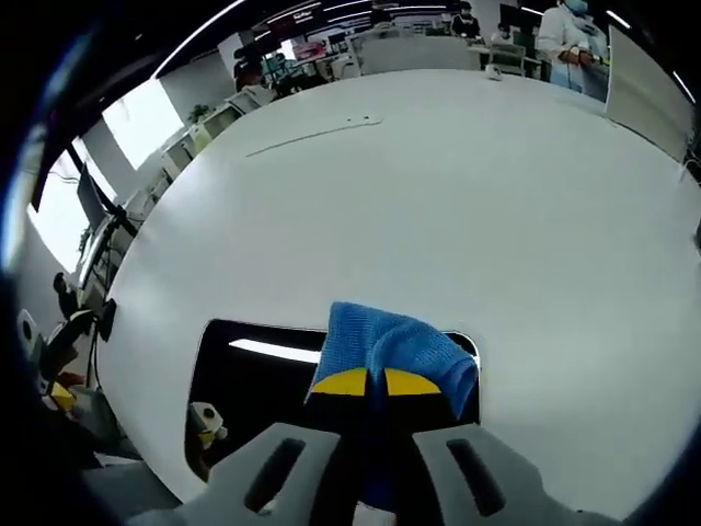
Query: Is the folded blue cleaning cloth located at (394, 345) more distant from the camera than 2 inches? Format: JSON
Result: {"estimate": true}
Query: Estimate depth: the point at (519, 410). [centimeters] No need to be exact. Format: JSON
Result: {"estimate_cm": 9}
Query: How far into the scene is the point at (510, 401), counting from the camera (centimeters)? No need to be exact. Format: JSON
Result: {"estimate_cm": 10}
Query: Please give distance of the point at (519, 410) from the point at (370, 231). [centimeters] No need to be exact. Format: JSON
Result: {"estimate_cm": 18}
